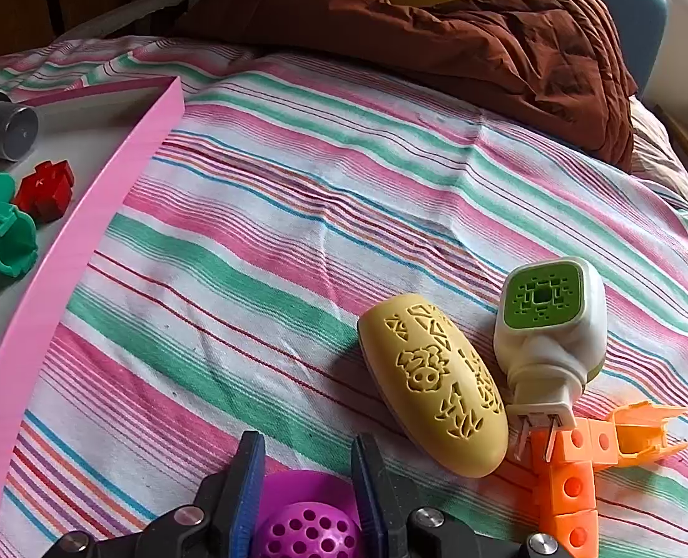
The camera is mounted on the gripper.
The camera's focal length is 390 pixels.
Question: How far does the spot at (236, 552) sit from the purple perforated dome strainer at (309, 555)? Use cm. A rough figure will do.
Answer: Roughly 2 cm.

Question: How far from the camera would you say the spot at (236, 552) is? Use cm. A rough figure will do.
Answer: It's 6 cm away.

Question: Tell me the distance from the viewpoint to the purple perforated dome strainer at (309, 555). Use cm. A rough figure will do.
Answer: I'd estimate 7 cm.

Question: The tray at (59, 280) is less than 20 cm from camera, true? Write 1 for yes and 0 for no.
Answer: 1

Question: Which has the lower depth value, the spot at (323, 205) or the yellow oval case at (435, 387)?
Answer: The yellow oval case at (435, 387).

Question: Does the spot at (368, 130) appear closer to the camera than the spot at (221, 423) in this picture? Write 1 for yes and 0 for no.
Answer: 0

